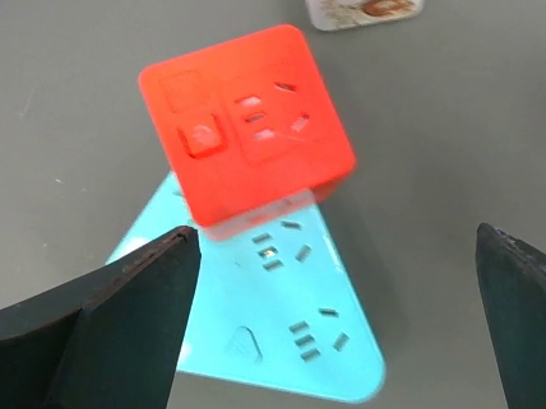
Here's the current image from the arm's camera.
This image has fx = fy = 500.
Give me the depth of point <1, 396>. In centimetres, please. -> 7.0 cm.
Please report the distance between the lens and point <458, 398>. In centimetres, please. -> 23.7 cm.
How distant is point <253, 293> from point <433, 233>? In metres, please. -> 0.094 m.
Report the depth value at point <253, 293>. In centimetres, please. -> 22.0 cm.
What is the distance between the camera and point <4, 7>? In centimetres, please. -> 29.4 cm.
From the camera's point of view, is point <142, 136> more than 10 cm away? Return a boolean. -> True
